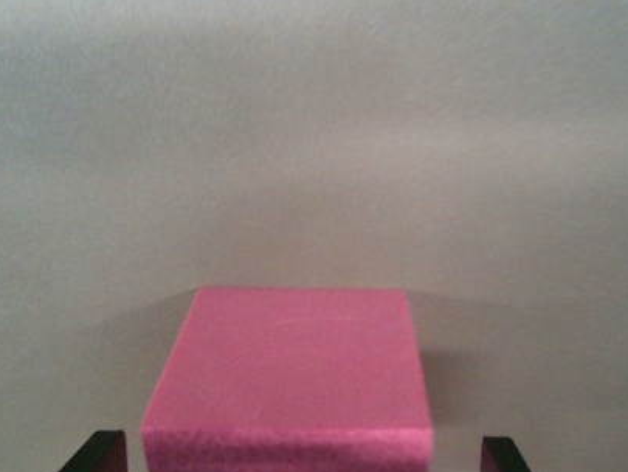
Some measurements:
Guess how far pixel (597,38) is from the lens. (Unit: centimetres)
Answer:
The depth is 13.9 centimetres.
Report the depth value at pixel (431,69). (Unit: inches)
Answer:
About 5.7 inches from the camera.
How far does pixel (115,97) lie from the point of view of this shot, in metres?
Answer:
It's about 0.152 metres away.
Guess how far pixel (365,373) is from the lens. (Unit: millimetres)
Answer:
It's about 135 millimetres away.
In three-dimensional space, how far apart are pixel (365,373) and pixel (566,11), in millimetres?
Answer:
It comes to 96 millimetres.
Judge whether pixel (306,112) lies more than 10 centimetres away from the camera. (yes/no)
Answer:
yes
